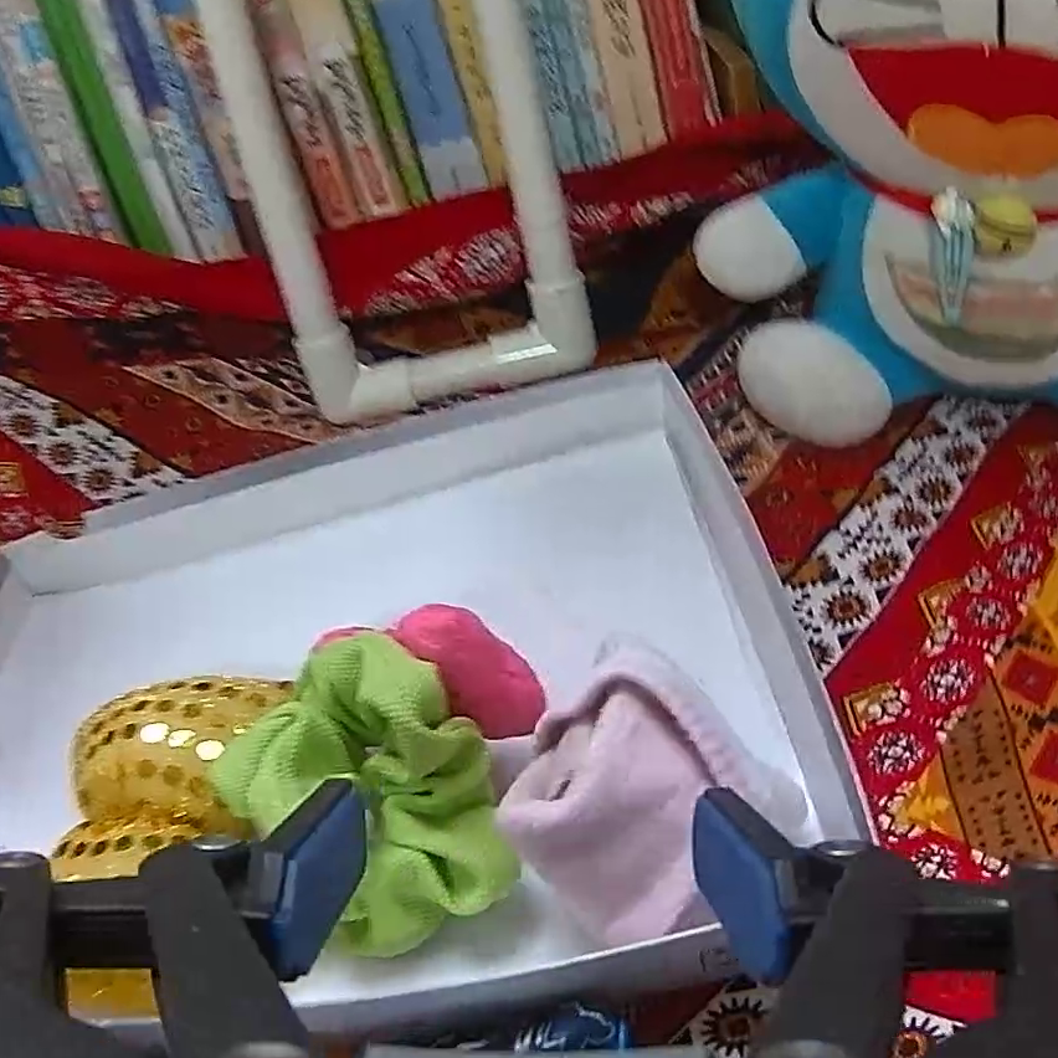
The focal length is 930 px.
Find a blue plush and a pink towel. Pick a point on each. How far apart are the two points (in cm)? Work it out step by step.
Blue plush: at (986, 1), depth: about 20.7 cm
Pink towel: at (600, 815), depth: about 20.0 cm
Offset across the image: about 24.9 cm
Depth offset = 20.7 - 20.0 = 0.7 cm
Total distance = sqrt(offset across the image^2 + depth offset^2) = sqrt(24.9^2 + 0.7^2) = 24.9 cm
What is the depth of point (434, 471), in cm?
36.1
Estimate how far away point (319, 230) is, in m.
0.409
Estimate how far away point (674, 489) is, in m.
0.336
